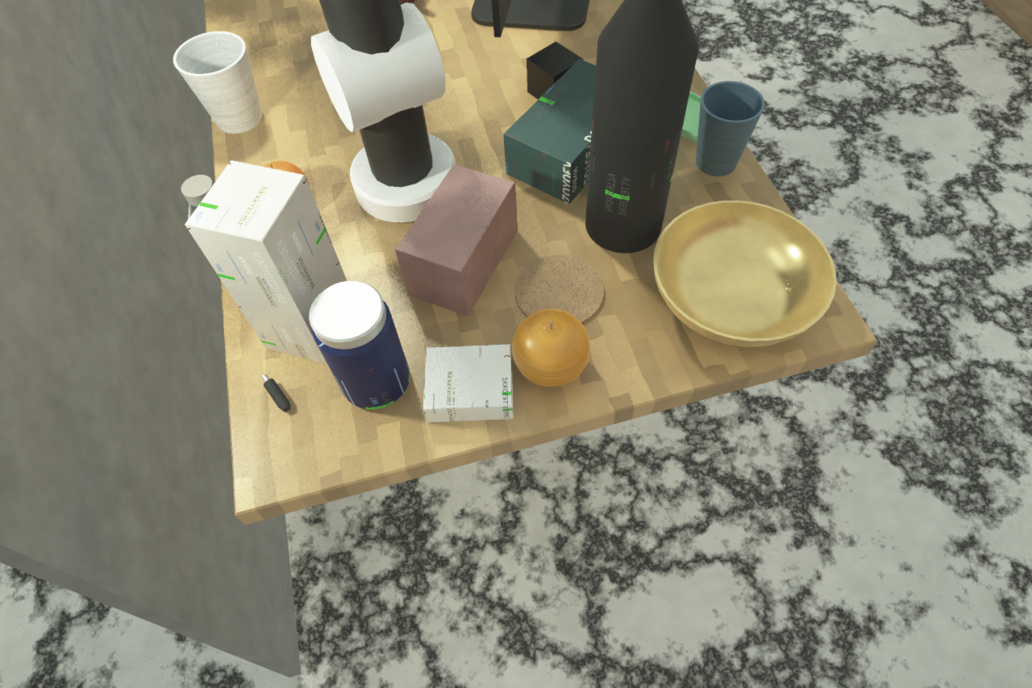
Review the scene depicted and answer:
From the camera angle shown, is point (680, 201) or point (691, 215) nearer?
point (691, 215)

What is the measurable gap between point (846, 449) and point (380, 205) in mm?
1071

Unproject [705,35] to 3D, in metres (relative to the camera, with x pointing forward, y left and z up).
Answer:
(2.113, -0.578, 0.941)

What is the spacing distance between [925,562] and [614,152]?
1058mm

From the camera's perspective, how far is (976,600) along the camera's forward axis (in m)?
1.227

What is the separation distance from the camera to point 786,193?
175.6 centimetres

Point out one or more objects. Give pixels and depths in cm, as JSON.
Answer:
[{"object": "cup", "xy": [225, 85], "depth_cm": 84.5}, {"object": "bowl", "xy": [743, 273], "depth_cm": 75.6}]

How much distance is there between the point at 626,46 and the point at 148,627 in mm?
1269

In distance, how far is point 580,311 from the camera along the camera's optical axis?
2.419ft

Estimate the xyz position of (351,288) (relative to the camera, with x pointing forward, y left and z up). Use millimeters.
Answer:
(611, 145, 49)

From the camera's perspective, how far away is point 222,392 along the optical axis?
117.2 centimetres

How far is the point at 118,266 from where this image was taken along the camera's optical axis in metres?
0.887

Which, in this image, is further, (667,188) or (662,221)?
(662,221)

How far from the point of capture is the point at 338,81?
0.658 metres

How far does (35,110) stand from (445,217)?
486 mm

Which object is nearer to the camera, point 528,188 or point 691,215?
point 691,215

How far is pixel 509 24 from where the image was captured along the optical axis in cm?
100.9

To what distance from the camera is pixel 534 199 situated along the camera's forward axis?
2.727 ft
